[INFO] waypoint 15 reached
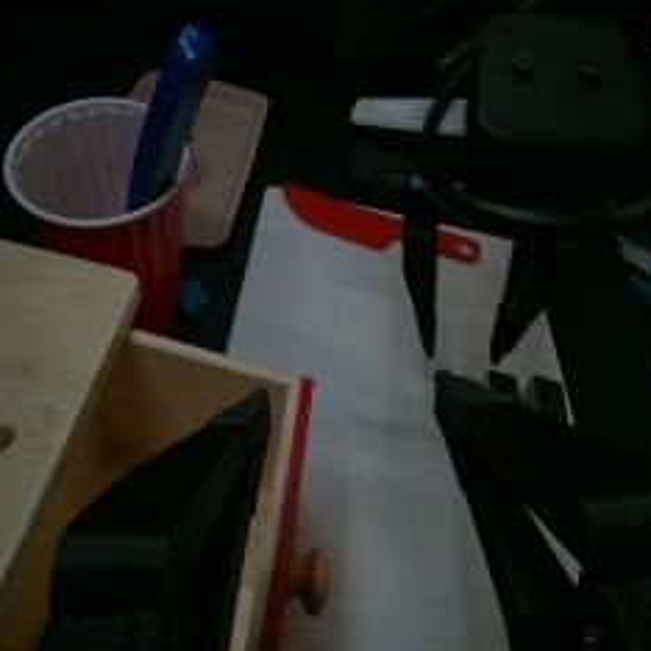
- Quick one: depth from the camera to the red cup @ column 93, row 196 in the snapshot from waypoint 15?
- 0.293 meters
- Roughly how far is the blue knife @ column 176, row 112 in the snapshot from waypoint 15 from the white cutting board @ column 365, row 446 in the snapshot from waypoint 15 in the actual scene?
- 0.187 meters
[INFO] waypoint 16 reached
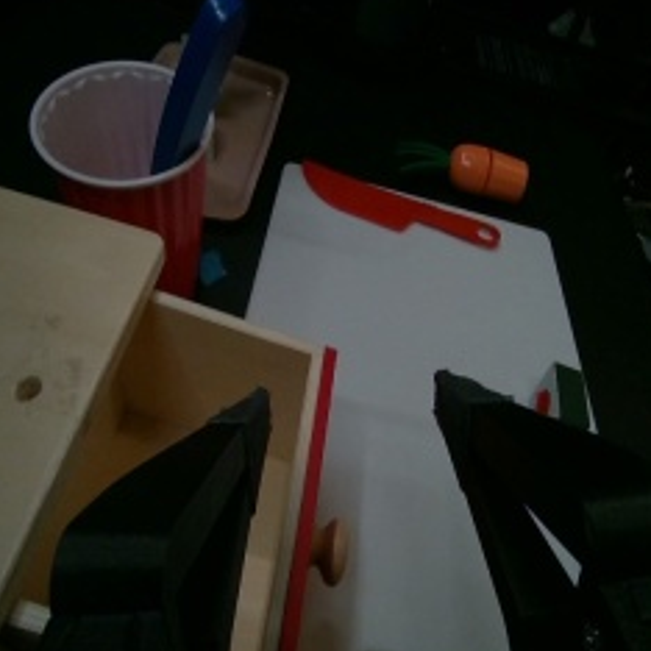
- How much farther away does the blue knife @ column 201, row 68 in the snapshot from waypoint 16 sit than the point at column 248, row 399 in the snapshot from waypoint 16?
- 0.066 meters
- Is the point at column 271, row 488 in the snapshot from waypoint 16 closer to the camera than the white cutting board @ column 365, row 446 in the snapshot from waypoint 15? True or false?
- true
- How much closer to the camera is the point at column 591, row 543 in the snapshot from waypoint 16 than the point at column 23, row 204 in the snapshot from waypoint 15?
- 0.146 meters
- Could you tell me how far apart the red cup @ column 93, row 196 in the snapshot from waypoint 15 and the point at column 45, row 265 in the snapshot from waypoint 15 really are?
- 0.112 meters
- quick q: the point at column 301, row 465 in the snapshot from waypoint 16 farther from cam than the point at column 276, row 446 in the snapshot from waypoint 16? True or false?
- false
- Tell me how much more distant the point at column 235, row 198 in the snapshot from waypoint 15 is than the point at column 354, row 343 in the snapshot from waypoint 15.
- 0.065 meters
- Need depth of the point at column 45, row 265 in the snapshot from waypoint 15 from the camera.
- 0.195 meters
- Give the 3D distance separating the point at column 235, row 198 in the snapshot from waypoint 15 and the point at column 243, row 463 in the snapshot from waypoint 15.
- 0.312 meters
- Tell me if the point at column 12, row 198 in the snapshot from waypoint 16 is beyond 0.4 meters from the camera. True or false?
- false
